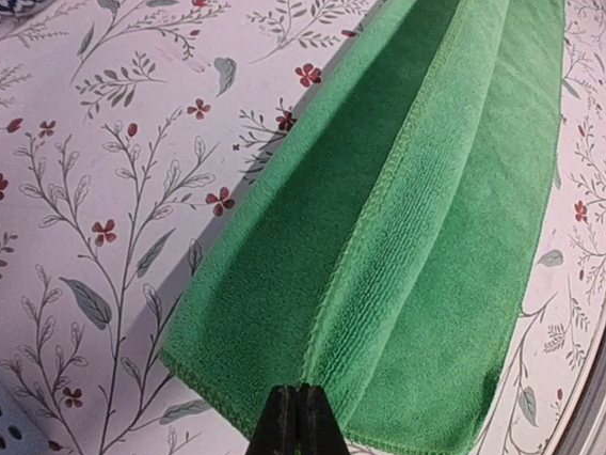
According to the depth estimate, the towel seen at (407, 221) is 0.149 m from the camera.
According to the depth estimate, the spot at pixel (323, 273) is 0.167 m from the camera.
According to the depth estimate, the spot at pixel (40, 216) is 0.159 m from the camera.
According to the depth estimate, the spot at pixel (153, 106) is 0.183 m from the camera.
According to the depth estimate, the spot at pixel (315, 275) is 0.167 m from the camera.
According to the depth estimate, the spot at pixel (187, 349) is 0.146 m from the camera.
